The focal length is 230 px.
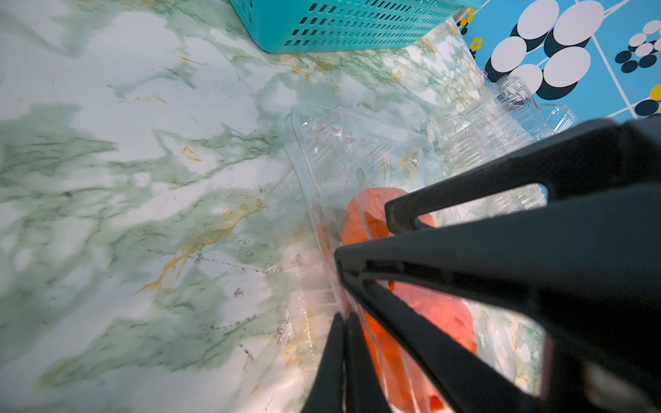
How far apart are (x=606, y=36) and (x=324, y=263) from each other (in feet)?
2.42

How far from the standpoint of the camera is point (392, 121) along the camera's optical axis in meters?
0.30

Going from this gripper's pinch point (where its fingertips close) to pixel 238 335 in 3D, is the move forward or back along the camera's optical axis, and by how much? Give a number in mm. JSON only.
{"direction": "forward", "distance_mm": 37}

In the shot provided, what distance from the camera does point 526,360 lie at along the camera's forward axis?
0.908 feet

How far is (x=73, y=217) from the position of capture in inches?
4.41

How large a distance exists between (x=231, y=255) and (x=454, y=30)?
2.440 feet

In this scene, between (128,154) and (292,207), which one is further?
(292,207)

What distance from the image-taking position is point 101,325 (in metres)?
0.11

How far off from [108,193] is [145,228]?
0.03m

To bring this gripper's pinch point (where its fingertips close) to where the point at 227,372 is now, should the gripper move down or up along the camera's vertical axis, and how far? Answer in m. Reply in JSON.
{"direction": "down", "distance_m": 0.039}

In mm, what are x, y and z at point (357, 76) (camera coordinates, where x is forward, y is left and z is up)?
(287, -19, 136)

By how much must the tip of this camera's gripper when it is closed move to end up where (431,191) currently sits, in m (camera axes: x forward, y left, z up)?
(0.003, -0.038, 0.051)

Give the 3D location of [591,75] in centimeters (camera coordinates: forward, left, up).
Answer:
(50.7, -54.9, 24.3)

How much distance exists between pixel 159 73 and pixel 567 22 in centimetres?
78.9

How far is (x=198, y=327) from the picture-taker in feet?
0.41

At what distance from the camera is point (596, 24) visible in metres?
0.49

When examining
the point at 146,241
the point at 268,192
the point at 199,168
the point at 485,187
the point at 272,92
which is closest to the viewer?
the point at 485,187

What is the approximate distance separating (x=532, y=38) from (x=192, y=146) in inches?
30.92

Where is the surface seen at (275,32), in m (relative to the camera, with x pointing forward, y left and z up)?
(0.192, 0.055, 0.126)

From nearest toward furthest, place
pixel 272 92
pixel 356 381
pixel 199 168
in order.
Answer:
pixel 356 381 → pixel 199 168 → pixel 272 92

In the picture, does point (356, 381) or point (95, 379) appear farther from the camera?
point (95, 379)

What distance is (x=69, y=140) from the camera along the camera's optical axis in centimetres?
12.0

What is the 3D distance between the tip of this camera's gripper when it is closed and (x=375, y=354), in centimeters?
3.6

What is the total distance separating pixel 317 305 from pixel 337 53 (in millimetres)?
260

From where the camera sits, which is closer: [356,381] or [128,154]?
[356,381]

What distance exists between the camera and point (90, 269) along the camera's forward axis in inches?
4.31

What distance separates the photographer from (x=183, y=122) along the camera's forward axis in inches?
6.08
